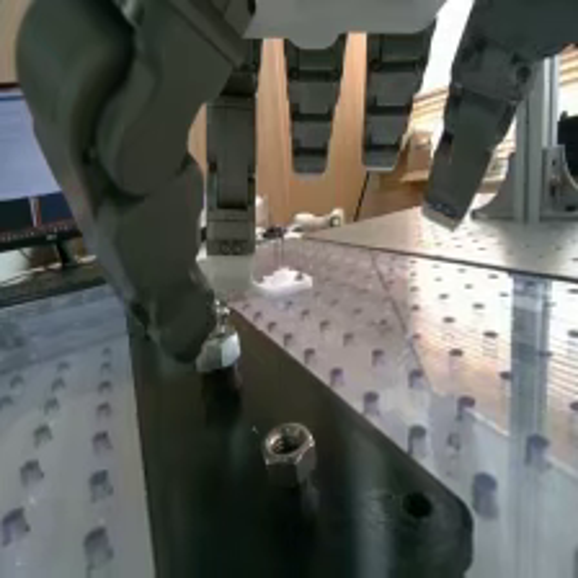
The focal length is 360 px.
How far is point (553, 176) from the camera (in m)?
0.380
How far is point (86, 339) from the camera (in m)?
0.258
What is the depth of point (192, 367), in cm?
16.8
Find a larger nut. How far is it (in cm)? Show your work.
Location: (290, 455)
Opposite edges: (264, 455), (316, 455)
Span in pixels = 316 − 264 = 52 px
True span ≈ 1.2 cm
Distance from the camera = focal length × true span / span in pixels = 360 × 1.2 / 52 = 8.3 cm
